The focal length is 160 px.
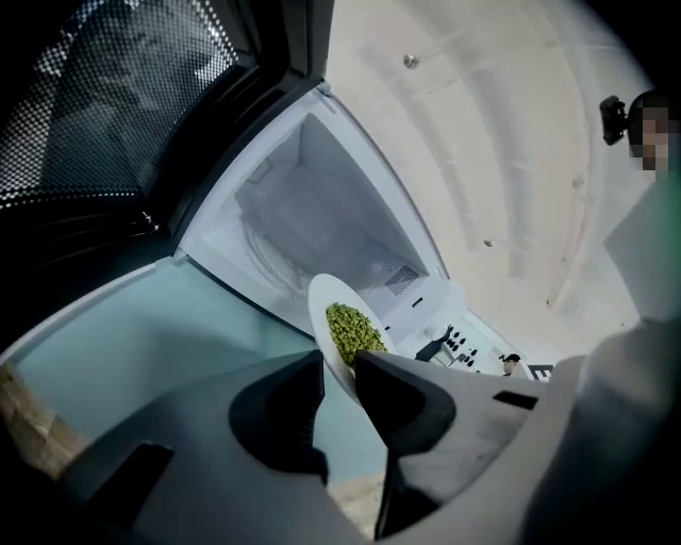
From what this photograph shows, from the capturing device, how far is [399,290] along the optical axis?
0.28m

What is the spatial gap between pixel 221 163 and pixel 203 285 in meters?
0.14

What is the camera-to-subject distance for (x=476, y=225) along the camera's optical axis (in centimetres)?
314.0

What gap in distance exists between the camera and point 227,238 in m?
0.19

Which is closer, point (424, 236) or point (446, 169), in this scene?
point (424, 236)

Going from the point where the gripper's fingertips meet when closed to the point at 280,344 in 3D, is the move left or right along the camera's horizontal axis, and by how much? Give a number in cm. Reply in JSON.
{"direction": "left", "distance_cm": 9.0}

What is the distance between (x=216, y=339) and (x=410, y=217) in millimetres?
268

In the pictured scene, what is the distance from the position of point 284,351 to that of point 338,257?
340 mm

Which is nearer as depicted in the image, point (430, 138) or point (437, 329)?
point (437, 329)

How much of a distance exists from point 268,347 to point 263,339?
1.3 cm

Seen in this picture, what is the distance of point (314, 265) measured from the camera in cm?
48.3

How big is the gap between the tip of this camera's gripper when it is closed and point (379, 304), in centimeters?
19.6

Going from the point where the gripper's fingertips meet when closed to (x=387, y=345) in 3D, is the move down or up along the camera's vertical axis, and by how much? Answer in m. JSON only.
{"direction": "down", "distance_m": 0.023}

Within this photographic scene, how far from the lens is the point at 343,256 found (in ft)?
1.62

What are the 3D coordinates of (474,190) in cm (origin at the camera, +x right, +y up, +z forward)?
(278.4, 170.7, 252.9)

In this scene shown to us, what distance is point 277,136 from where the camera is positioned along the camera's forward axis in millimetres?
126

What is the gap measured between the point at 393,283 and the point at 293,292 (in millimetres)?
186

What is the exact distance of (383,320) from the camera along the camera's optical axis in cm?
27.2

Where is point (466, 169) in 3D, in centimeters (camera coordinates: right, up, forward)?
(247.3, 199.8, 232.0)

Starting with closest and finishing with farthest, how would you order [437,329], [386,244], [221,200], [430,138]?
1. [221,200]
2. [437,329]
3. [386,244]
4. [430,138]

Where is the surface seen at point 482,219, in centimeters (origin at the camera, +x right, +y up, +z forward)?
(328.1, 120.7, 286.6)

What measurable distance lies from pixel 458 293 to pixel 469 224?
14.777 feet

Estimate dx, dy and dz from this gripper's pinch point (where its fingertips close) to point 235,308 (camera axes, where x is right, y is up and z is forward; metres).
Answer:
(-0.143, 0.007, 0.077)

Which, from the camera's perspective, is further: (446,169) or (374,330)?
(446,169)

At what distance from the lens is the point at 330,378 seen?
0.23 m

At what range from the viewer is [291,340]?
0.23 m

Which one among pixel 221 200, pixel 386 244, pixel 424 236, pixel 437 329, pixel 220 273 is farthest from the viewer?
pixel 386 244
